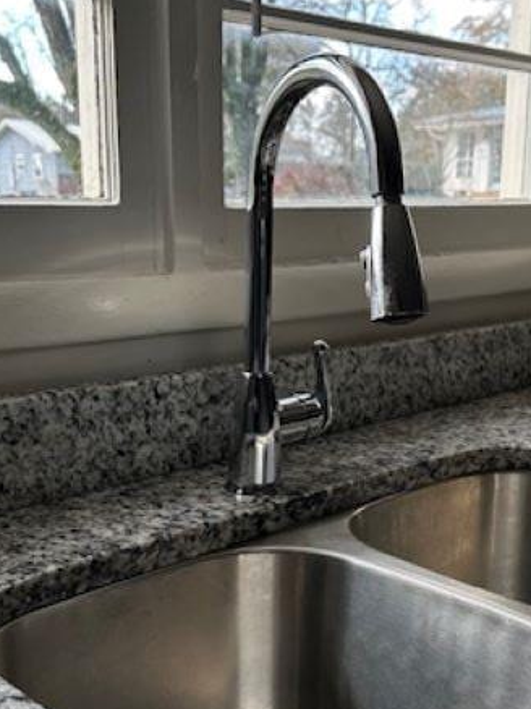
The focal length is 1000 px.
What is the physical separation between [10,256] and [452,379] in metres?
0.62

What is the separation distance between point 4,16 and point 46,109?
0.27 feet

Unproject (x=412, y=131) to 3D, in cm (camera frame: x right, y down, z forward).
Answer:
(19, -29, 136)

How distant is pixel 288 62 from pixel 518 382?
554 mm

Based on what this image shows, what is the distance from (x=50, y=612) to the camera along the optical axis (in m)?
0.71

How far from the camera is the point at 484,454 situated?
1.08 m

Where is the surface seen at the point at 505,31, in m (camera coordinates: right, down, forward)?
(0.35, -0.47, 1.51)

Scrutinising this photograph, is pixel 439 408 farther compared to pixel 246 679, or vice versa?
pixel 439 408

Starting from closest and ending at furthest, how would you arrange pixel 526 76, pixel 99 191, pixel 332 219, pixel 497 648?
1. pixel 497 648
2. pixel 99 191
3. pixel 332 219
4. pixel 526 76

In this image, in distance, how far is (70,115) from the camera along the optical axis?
0.97 metres

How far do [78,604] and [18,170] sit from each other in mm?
415

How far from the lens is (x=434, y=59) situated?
4.50 feet

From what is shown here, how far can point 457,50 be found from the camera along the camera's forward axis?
1373mm

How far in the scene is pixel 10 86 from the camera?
3.06 ft

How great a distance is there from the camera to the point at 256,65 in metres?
1.12

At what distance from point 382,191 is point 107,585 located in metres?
0.35

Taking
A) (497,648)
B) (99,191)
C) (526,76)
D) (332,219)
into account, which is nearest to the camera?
(497,648)

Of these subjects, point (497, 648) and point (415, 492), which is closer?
point (497, 648)

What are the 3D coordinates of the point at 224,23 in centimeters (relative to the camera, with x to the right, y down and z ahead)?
(-4, -33, 107)

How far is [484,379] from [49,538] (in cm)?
74

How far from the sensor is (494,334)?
1.36m

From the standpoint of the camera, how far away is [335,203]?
122 centimetres
